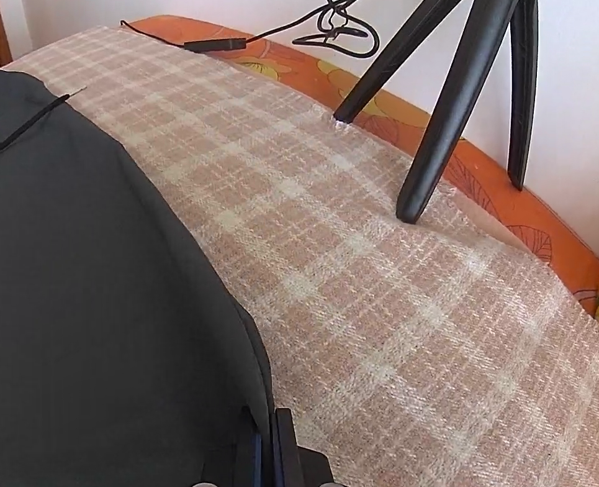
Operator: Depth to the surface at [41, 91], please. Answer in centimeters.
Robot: 25.0 cm.
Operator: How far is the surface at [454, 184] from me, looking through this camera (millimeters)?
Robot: 239 mm.
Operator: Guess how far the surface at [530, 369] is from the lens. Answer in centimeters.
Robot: 15.3 cm.
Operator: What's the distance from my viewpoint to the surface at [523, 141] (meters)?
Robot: 0.230 m.
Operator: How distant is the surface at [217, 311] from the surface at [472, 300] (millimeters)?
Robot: 120 mm.
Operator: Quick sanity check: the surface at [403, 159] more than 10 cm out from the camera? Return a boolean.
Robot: True
